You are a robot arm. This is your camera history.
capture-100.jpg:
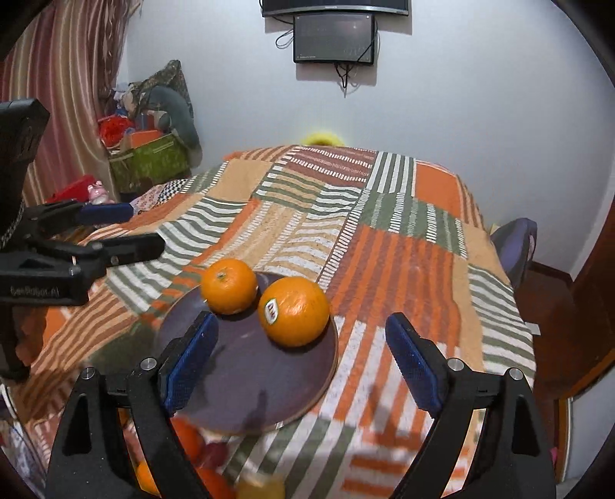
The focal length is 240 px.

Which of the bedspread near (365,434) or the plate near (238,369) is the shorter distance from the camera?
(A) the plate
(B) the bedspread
B

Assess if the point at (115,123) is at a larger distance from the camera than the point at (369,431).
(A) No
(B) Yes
B

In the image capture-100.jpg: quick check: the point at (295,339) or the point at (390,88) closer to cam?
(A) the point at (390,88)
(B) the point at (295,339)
B

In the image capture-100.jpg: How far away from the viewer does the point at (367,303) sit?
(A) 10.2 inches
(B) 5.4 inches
A

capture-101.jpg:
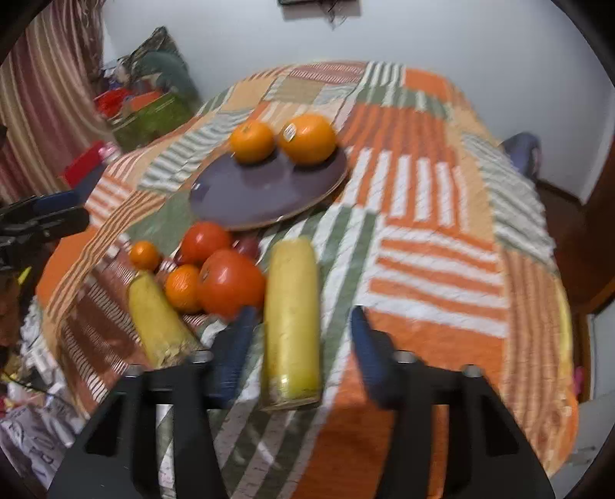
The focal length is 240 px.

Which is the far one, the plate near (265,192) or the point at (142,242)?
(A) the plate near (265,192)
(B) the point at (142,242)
A

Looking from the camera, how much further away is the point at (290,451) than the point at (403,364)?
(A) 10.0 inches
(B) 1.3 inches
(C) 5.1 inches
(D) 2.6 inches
B

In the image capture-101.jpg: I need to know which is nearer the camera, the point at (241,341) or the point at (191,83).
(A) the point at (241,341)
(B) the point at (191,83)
A

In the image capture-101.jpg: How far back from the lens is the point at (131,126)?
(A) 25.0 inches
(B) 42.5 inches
B

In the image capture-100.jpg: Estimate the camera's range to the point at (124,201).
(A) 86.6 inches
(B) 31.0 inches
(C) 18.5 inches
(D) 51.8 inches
D

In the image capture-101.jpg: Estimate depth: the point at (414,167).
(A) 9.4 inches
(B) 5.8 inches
A

